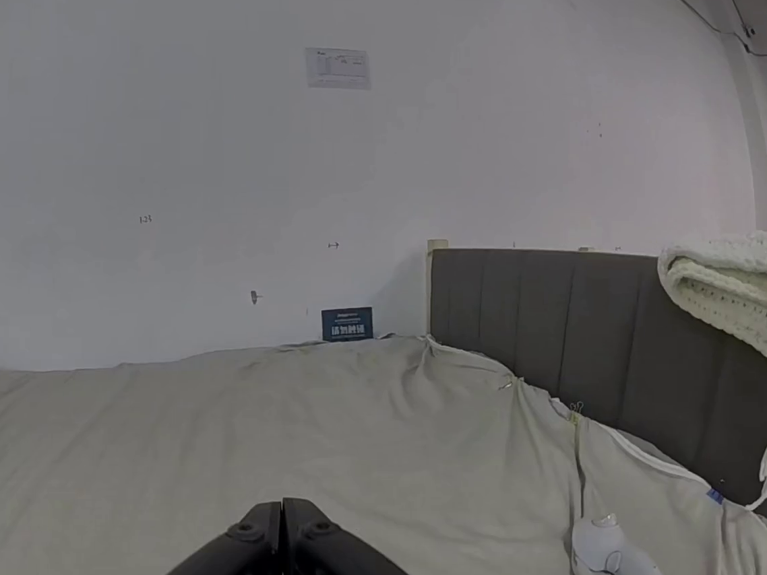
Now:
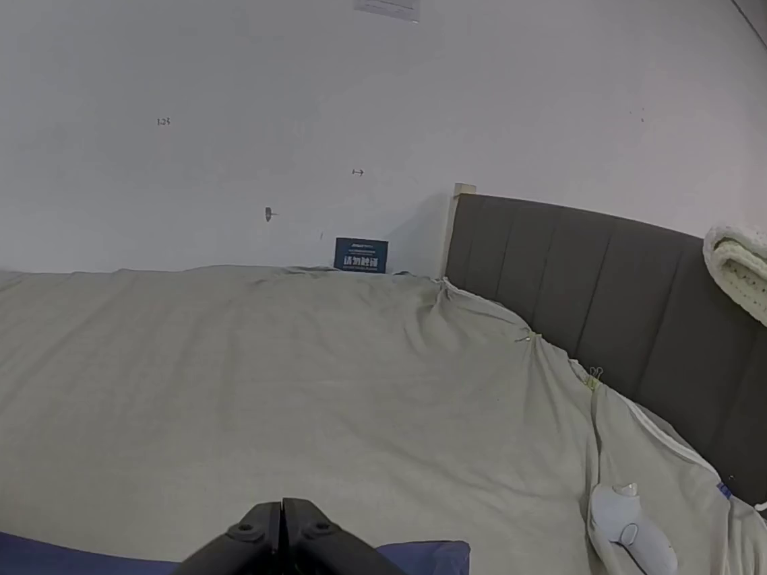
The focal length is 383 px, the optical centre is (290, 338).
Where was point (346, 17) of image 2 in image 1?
[302, 96]
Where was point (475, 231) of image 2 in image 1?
[451, 285]
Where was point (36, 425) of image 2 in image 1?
[57, 523]
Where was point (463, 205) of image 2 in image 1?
[437, 260]
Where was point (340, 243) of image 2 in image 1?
[326, 315]
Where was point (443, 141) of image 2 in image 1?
[410, 200]
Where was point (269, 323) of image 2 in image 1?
[263, 407]
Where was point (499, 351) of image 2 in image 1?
[482, 402]
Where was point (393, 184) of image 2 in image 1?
[368, 250]
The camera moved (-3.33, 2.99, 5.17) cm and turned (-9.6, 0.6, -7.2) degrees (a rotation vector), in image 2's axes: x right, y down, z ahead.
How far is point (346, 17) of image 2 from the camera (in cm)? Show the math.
Match in image 1: (302, 96)
Lens distortion: too large to triangulate
Depth by eye ≈ 92.2 cm
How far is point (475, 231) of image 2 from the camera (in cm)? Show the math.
Match in image 1: (451, 285)
Lens distortion: too large to triangulate
Depth by eye ≈ 97.2 cm
